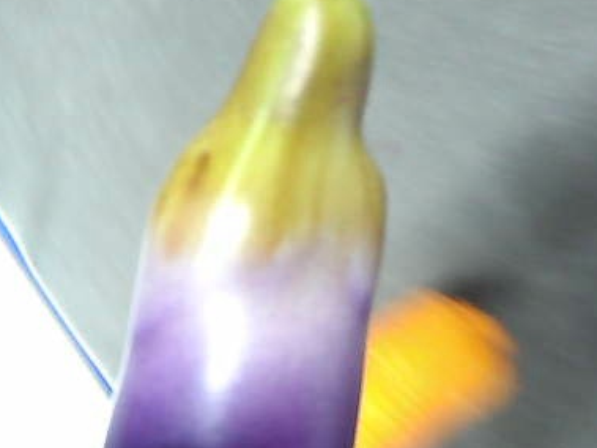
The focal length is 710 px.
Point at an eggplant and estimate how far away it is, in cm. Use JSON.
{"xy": [238, 425], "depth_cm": 9.2}
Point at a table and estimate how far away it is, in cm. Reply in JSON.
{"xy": [571, 125], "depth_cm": 25.8}
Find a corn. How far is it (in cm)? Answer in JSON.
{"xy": [433, 377], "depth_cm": 23.6}
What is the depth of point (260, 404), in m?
0.093
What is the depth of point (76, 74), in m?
0.288
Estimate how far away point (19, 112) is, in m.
0.294
